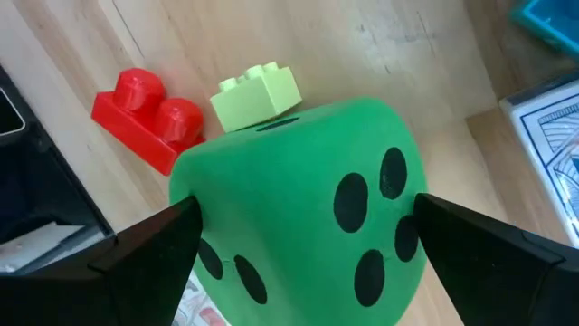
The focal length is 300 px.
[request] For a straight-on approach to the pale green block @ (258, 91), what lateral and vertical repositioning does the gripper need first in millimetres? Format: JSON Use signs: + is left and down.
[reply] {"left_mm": 23, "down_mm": -40}
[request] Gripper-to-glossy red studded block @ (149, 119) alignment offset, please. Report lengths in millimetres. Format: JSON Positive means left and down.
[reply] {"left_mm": 88, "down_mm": -20}
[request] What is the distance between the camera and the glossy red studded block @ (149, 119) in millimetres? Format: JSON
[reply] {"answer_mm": 164}
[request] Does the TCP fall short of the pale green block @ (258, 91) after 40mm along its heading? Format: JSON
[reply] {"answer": false}
